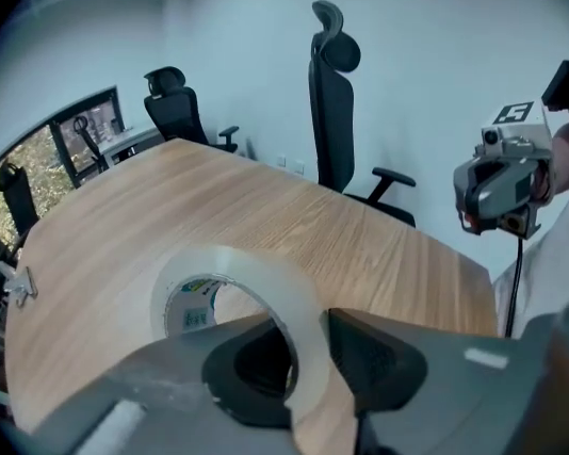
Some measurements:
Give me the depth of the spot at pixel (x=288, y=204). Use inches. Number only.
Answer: 11.3
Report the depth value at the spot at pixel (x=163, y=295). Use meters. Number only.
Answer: 0.077
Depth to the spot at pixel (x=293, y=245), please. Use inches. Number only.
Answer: 8.6
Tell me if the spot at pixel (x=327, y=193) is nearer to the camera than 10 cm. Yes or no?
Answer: no
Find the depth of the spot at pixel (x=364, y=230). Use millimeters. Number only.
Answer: 239
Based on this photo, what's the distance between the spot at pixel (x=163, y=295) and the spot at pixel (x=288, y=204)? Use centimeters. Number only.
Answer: 23.7
